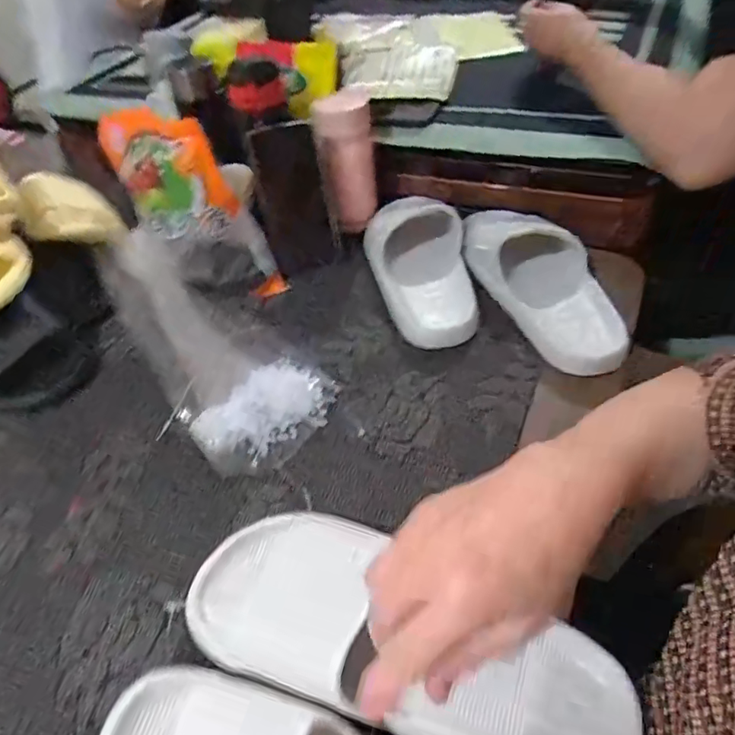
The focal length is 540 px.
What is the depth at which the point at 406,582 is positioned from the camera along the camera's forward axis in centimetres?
24.7

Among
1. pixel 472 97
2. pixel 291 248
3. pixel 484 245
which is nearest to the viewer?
pixel 484 245

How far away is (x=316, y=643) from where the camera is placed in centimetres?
34.1

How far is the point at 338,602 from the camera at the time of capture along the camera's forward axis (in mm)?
357

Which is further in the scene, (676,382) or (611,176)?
(611,176)

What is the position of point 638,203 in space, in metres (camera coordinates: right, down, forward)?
(0.306, -0.185, 0.605)

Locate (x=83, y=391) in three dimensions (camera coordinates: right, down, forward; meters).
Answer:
(-0.295, 0.025, 0.557)

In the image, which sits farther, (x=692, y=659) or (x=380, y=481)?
(x=380, y=481)

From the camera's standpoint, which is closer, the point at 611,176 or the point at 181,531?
the point at 181,531

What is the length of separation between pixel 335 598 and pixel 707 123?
0.555 m

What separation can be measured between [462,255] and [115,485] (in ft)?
1.354

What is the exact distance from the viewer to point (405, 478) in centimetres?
44.6

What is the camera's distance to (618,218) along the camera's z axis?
62.9cm

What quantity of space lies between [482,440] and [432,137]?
38.0 centimetres

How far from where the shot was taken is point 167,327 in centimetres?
59.4

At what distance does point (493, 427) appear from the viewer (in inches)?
18.54

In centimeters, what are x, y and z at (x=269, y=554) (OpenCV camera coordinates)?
(-7.1, 13.6, 39.1)

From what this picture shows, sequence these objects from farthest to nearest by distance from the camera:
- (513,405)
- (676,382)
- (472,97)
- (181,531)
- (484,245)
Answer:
(472,97) → (484,245) → (513,405) → (181,531) → (676,382)

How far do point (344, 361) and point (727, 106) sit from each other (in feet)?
1.436

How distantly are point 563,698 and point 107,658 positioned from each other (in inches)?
11.85

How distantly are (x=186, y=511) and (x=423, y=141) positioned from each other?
0.488m

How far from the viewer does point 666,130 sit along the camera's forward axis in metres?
0.540

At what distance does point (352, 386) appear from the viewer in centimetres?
51.8
